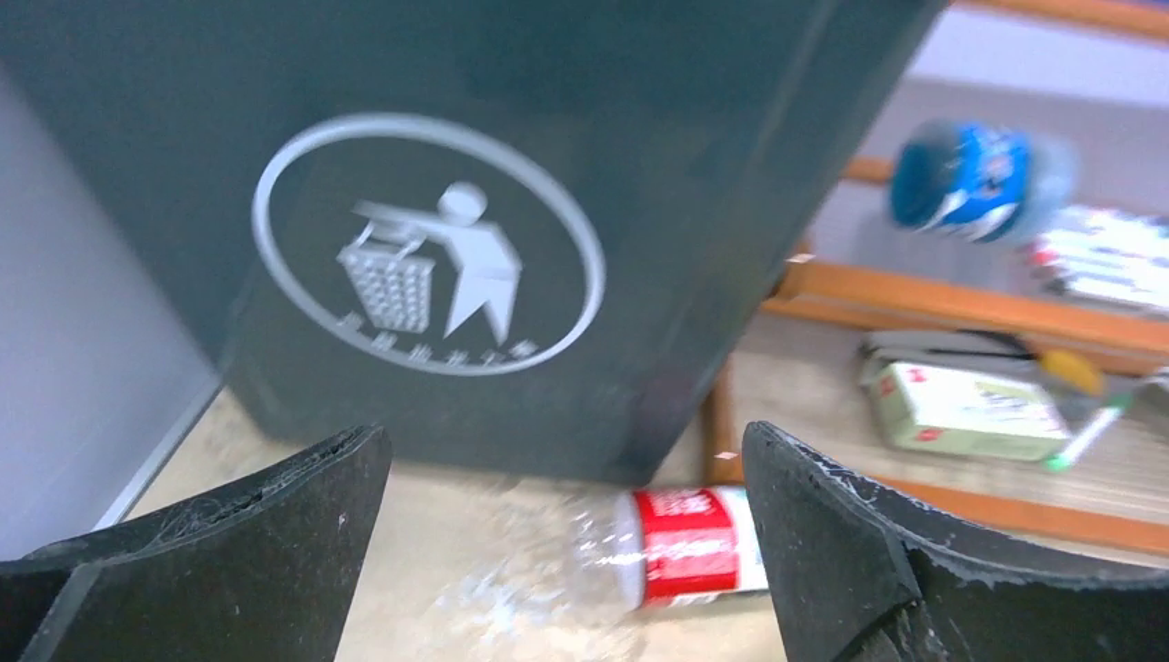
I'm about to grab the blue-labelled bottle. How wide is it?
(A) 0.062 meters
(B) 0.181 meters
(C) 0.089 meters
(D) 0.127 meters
A
